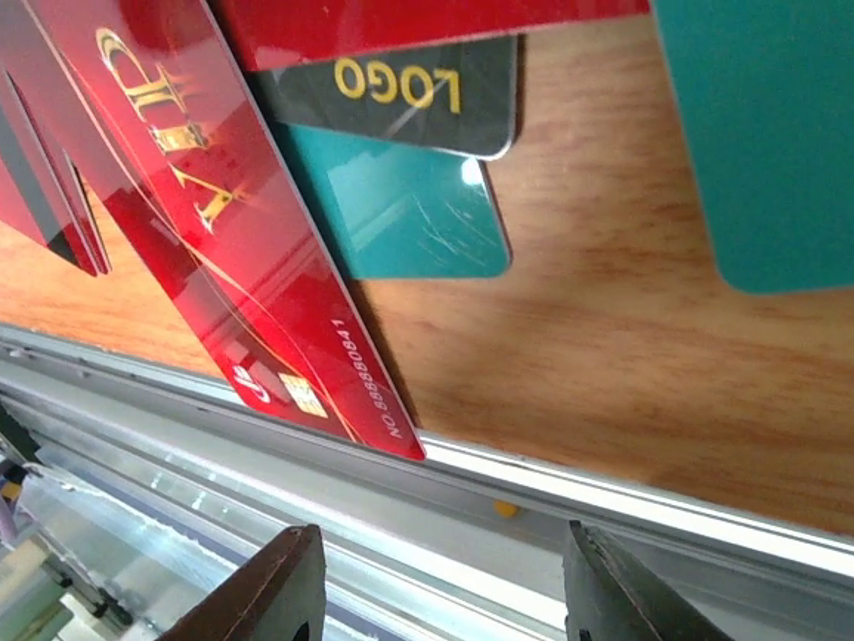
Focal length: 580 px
[request] If a second camera were placed far out along the first camera's view direction, facing back at it, which object would it see as closer, the red VIP credit card seen at 130,87 or the blue VIP card seen at 797,92?
[reply] the red VIP credit card
[request] If a strip of tape covers one side edge of the picture far enough to hide the blue VIP card seen at 797,92 but not the red VIP credit card seen at 130,87, which edge is it on: left or right?
[reply] right
[request] If the photo is rotated 180 degrees, on which side of the blue VIP card seen at 797,92 does the red VIP credit card seen at 130,87 appear, left or right?
[reply] right
